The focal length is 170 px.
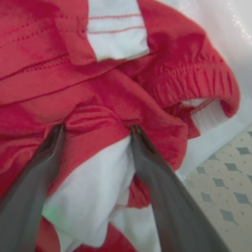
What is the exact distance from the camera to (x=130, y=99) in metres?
0.100

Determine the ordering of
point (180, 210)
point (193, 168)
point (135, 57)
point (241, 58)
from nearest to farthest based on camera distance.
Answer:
point (180, 210) → point (135, 57) → point (241, 58) → point (193, 168)

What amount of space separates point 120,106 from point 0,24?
0.078 meters

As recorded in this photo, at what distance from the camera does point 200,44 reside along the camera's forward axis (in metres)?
0.095

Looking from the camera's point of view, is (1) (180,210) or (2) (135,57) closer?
(1) (180,210)

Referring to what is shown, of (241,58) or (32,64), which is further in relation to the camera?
(241,58)

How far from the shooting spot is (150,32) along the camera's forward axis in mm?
89

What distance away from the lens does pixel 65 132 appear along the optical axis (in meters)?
0.096

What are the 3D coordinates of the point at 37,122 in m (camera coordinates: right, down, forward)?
(-0.050, -0.002, 0.091)

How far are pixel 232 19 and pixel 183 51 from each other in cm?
4.7

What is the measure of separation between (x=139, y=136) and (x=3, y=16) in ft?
0.311

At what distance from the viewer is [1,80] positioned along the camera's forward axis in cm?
7.9

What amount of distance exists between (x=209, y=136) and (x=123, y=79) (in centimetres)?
7.7

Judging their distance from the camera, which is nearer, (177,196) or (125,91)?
(177,196)

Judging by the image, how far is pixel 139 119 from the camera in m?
0.106

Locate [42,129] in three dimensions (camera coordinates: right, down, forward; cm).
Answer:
(-4.8, 0.2, 9.3)

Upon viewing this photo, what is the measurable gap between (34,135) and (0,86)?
33 millimetres

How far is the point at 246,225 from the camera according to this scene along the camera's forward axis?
0.098m

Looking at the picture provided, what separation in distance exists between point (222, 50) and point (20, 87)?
12.5 centimetres

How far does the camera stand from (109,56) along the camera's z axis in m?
0.086

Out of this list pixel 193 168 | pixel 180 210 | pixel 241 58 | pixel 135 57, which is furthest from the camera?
pixel 193 168

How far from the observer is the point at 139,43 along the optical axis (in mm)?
89

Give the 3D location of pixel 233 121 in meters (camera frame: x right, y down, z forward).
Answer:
(0.074, -0.003, 0.132)
